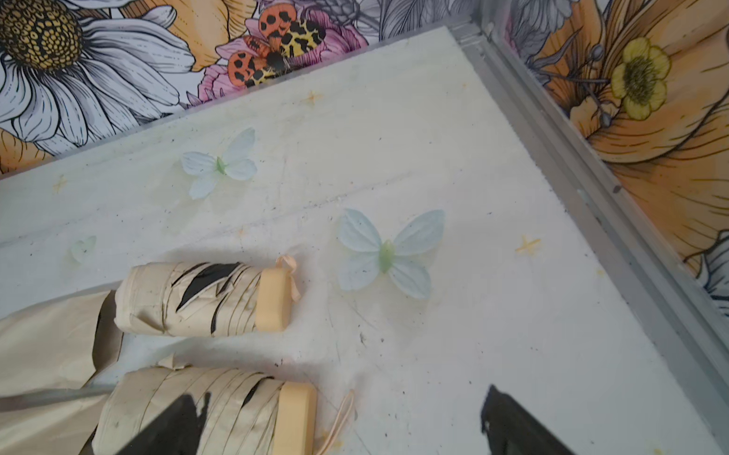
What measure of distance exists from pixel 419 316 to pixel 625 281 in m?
0.169

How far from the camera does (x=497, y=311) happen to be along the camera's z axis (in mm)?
270

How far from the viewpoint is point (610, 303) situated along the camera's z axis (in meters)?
0.264

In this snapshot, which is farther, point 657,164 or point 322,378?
point 657,164

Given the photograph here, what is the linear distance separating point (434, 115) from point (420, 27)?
18.7 centimetres

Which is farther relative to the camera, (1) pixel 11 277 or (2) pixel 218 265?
(1) pixel 11 277

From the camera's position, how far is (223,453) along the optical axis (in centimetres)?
21.9

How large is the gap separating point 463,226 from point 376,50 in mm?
285

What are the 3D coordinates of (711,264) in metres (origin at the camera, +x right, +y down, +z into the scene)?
(0.284, 0.028, 0.279)

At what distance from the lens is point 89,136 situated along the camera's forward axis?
0.478m

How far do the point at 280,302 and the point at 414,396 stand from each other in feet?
0.427

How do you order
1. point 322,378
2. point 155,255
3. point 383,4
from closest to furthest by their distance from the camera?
point 322,378
point 155,255
point 383,4

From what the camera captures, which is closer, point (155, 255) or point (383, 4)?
point (155, 255)

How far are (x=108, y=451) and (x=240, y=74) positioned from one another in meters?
0.452

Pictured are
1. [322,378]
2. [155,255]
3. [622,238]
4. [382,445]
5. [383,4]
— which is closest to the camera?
[382,445]

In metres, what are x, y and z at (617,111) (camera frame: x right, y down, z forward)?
(0.246, -0.106, 0.327)

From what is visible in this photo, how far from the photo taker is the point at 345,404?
25.4cm

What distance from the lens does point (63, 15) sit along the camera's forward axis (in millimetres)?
356

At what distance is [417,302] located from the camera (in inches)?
11.11

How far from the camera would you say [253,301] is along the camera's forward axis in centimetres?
27.0

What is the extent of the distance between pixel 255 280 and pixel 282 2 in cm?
35.1

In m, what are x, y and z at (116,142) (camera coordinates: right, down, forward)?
(-0.375, -0.120, 0.450)

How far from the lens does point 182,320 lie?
10.44 inches
